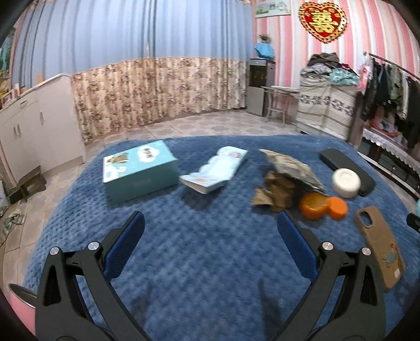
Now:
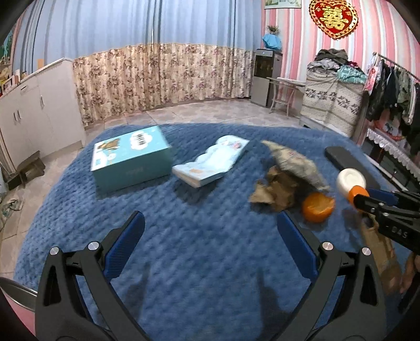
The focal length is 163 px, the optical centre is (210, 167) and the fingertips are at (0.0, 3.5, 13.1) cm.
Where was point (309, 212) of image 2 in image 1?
[307, 210]
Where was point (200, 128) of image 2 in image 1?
[201, 141]
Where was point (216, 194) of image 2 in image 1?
[221, 200]
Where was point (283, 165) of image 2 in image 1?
[280, 169]
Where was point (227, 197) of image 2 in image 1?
[230, 202]
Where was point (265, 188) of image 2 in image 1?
[264, 191]
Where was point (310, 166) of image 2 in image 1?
[305, 169]
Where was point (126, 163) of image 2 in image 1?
[136, 175]
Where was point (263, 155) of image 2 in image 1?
[262, 162]
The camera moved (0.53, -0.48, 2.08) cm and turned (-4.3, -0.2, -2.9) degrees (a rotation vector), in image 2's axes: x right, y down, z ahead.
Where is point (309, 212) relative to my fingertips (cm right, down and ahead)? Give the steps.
Match in image 1: (307, 210)
Lens distortion: noticeable, but triangulation still works here
Corrected for the turn = (307, 210) rotated by (4.3, 0.2, 2.9) degrees = (304, 202)
Disparity in y = 202 − 212 = -10 px
Pixels from centre = 202 − 167 = 35 px
Depth = (focal length × move down − pixels from centre × move ahead) ÷ disparity = (163 × (-0.48) − 35 × 2.08) ÷ (-10) = (-78.24 − 72.8) ÷ (-10) = -151.04 ÷ (-10) = 15.1 cm
Right of the camera ≈ 11.1 cm
Down from the camera ≈ 5.1 cm
Offset = (right, down, depth) − fingertips = (11.1, 5.1, 15.1) − (0.0, 3.5, 13.1) = (11.1, 1.6, 2.0) cm
Would closing now pinch that exact spot? no
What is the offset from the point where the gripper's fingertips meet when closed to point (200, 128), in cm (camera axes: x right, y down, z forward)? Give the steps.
Match in image 1: (201, 141)
Lens distortion: small
Corrected for the turn = (201, 141) rotated by (4.3, 0.2, 2.9) degrees = (203, 128)
Disparity in x = 203 − 200 = 3 px, too small to triangulate
Depth ≈ 33.3 cm
Right of the camera ≈ -1.9 cm
Down from the camera ≈ -8.1 cm
Offset = (right, down, depth) − fingertips = (-1.9, -8.1, 33.3) − (0.0, 3.5, 13.1) = (-1.9, -11.6, 20.2) cm
Would closing now pinch that exact spot? no
